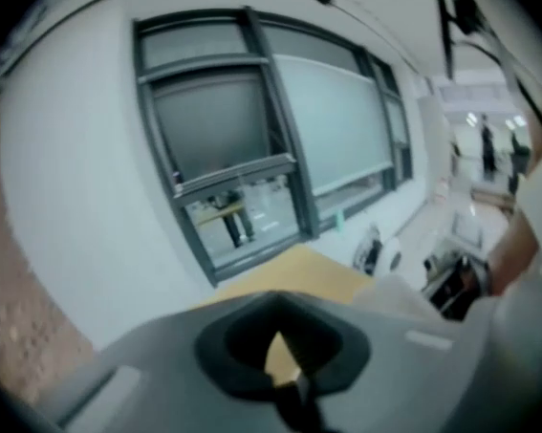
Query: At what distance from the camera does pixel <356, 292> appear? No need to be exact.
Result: 33 cm.
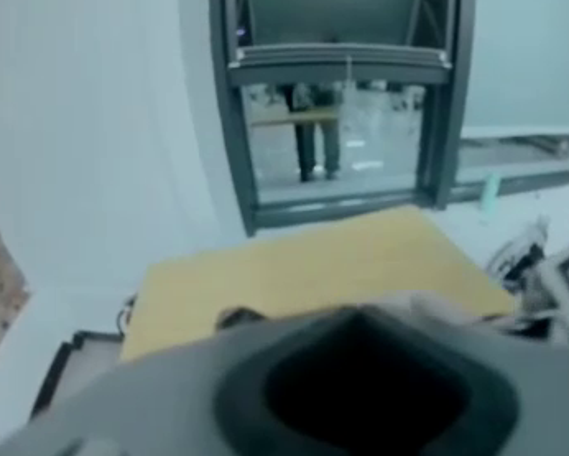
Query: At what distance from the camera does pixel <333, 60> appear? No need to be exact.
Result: 73 cm.
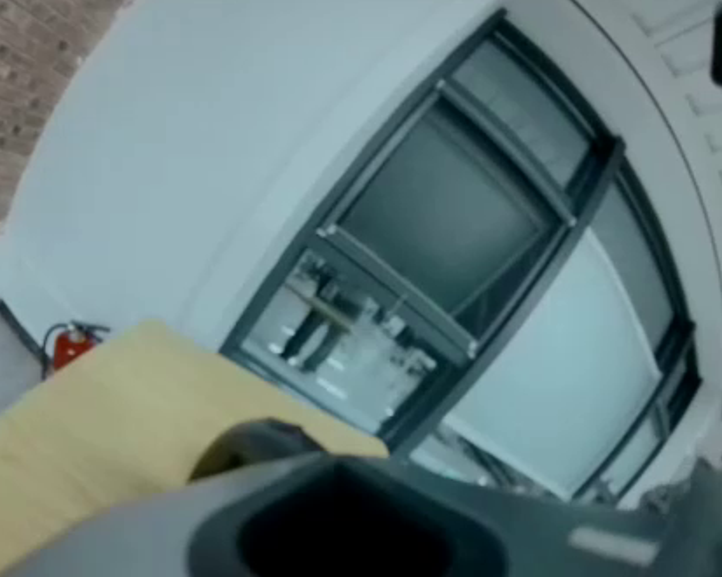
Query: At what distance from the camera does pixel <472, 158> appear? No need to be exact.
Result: 116 cm.
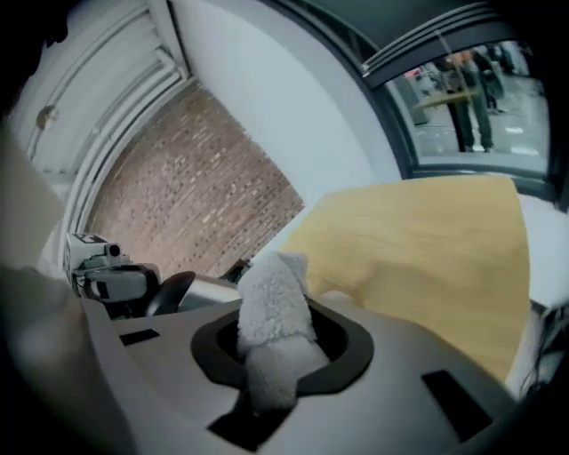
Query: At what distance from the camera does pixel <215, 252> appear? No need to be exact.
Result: 153 cm.
